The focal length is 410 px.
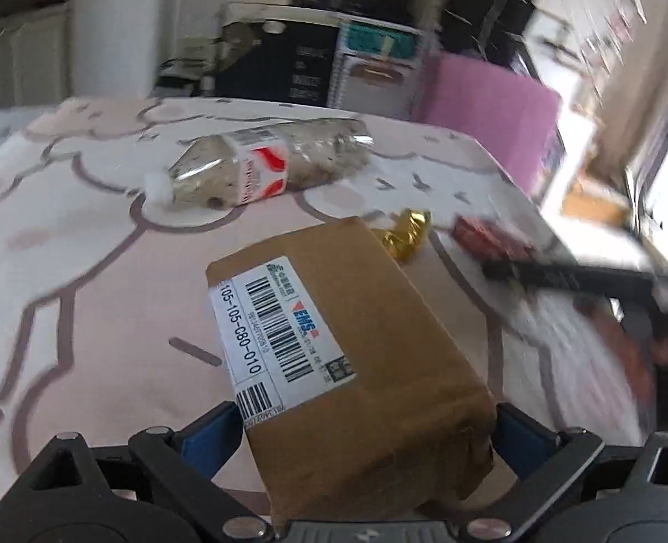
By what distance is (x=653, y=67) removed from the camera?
2048mm

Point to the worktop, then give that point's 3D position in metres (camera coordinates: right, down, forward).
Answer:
(62,261), at (-0.207, -0.012, 0.268)

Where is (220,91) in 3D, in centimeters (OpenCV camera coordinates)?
(-60.8, -96.2, 200.7)

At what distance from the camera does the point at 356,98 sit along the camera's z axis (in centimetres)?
197.6

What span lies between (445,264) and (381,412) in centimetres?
23.6

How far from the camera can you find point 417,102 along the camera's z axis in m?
1.935

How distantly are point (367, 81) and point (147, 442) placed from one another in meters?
2.092

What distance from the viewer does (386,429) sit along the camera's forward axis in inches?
4.41

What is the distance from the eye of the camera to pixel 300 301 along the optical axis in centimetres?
15.0

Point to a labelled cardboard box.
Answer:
(345, 366)

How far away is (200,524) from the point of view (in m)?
0.062

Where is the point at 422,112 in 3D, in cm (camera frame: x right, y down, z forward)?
(41.2, -77.9, 188.2)

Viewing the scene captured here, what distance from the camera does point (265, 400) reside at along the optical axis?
0.410ft

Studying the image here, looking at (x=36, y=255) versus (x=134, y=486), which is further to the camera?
(x=36, y=255)

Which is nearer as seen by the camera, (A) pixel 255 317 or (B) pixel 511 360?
(A) pixel 255 317

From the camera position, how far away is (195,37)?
206.9 cm

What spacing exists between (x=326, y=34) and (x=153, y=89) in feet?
3.322

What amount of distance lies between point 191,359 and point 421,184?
1.073 feet

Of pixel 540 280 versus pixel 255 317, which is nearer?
pixel 255 317
